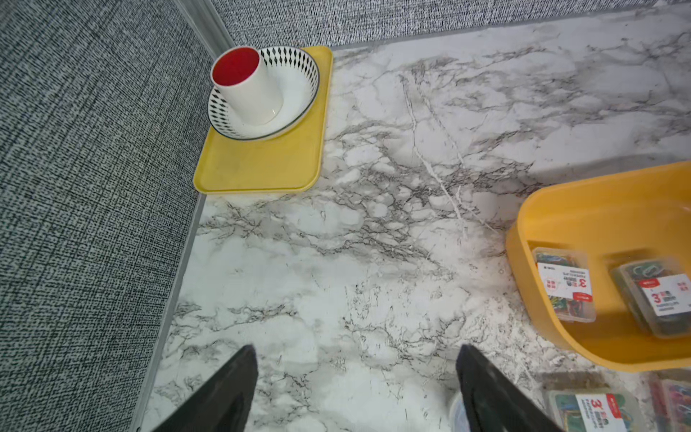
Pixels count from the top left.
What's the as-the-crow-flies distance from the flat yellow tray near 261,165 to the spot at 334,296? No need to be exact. Just about 24 centimeters.
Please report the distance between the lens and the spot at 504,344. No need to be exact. About 27 centimeters.
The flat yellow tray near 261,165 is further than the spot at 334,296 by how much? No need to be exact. Something like 9 centimeters.
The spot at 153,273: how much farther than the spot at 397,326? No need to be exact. Estimated 9 centimeters.
